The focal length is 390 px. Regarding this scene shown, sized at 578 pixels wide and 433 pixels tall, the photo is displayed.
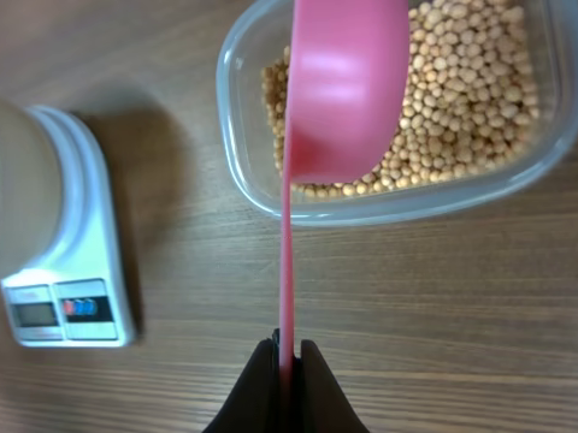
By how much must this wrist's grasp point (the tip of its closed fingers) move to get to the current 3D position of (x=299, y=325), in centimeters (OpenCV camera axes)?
(0.7, 4.2, 18.0)

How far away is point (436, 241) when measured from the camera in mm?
235

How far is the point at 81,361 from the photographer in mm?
373

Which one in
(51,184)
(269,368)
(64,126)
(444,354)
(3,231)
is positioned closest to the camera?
(269,368)

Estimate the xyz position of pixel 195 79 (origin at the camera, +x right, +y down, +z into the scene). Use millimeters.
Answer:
(-73, -106, 303)

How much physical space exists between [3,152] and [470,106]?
0.287m

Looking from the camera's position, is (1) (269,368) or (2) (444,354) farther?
(2) (444,354)

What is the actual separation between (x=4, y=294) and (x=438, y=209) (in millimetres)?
417

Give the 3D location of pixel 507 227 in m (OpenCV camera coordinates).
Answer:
(0.123, 0.006, 0.219)

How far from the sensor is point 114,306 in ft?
1.064

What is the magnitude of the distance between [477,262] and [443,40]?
124 mm

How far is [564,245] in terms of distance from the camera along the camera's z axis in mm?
207

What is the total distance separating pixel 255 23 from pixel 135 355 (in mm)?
290

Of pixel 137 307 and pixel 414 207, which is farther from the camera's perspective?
pixel 137 307

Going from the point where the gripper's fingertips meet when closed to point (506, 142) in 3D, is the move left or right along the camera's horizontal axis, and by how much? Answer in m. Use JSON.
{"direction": "right", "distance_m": 0.101}

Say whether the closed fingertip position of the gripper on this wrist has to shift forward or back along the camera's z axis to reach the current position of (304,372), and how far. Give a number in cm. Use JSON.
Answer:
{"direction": "back", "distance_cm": 2.1}

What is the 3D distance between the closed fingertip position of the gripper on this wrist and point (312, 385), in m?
0.026

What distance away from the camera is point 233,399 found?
6.5cm

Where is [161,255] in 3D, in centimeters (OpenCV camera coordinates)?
(-10.6, 3.3, 32.4)

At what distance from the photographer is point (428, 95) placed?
209mm

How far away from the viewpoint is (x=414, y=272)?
241 millimetres

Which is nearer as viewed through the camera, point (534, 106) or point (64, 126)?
point (534, 106)

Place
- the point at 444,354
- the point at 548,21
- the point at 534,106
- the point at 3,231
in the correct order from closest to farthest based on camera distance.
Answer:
the point at 548,21 < the point at 534,106 < the point at 444,354 < the point at 3,231

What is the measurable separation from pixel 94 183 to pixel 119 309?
108 millimetres

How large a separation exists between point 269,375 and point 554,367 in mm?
210

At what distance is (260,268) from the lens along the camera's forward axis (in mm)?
286

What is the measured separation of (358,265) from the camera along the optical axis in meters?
0.256
